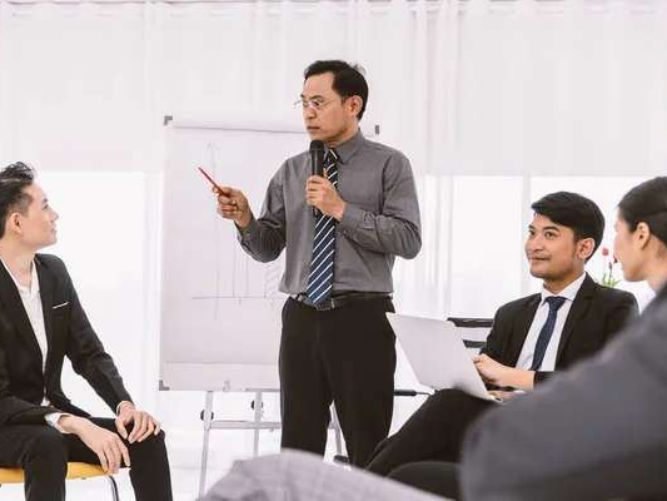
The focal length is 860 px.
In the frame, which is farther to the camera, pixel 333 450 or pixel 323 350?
pixel 333 450

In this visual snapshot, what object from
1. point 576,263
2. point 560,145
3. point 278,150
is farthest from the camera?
point 560,145

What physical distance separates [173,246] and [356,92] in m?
1.26

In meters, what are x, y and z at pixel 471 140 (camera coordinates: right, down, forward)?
(0.76, -0.60, 4.78)

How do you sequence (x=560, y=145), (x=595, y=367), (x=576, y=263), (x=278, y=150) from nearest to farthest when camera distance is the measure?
(x=595, y=367)
(x=576, y=263)
(x=278, y=150)
(x=560, y=145)

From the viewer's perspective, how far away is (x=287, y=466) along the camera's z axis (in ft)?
3.26

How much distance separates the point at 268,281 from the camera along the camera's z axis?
3669mm

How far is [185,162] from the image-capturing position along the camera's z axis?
367cm

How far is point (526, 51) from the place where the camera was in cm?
478

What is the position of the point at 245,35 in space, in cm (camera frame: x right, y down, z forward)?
(-50, -121, 487)

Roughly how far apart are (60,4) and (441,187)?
238 centimetres

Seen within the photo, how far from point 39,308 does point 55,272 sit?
0.13 metres

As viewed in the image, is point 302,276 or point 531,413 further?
point 302,276

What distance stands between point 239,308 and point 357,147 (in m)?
1.15

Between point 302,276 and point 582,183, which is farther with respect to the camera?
point 582,183

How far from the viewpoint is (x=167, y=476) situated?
2.40 metres

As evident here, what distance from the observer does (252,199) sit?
3.73 metres

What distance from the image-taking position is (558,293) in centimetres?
247

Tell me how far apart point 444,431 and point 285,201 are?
985 millimetres

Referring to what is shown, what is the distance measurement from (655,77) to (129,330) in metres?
3.22

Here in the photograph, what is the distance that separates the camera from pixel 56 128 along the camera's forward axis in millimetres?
4855

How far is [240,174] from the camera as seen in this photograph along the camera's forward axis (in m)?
3.72

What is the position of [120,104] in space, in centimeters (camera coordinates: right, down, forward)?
(-120, -82, 486)
